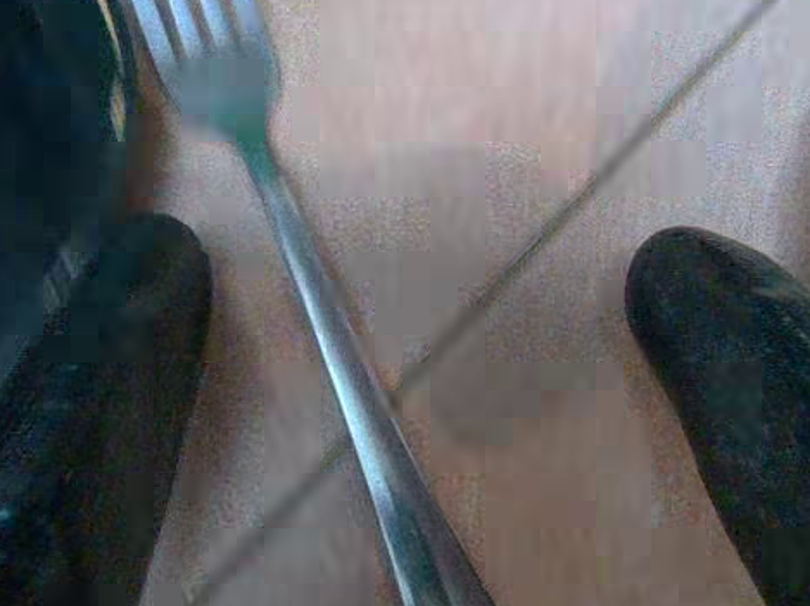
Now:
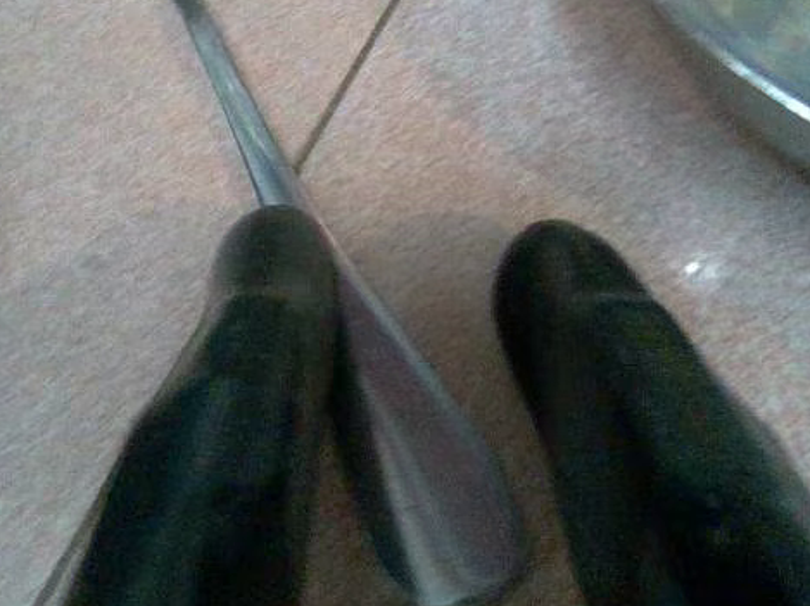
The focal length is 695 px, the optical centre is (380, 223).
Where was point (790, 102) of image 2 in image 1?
out of view
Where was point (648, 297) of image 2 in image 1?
on the gripper
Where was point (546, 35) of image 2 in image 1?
hidden
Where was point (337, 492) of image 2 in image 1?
out of view
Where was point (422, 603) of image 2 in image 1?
out of view
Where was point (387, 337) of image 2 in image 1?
[484, 598]
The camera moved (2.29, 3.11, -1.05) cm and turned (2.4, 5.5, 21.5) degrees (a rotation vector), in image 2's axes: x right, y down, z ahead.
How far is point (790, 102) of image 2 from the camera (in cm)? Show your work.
Same point in image 1: out of view, so can't triangulate
Depth ≈ 8.5 cm
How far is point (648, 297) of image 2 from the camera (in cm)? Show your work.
Same point in image 1: it moves with the camera, so can't triangulate
Depth ≈ 8.2 cm
